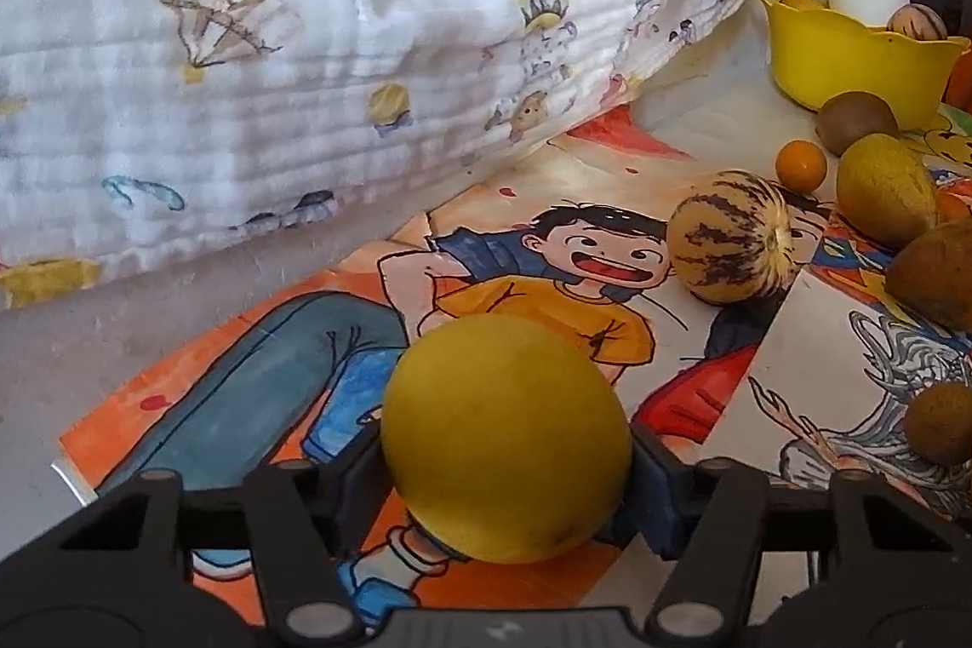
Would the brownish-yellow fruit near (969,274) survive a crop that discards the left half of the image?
yes

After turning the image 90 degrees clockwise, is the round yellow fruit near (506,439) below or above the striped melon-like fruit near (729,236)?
above

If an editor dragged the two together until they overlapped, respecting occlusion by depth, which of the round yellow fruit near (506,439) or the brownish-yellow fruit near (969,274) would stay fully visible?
the round yellow fruit

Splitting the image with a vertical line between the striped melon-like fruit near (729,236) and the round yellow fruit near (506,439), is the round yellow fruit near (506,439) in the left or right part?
left

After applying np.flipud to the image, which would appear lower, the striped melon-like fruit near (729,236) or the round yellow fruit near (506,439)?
the striped melon-like fruit

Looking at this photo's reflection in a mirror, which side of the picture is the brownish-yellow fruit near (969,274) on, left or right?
left

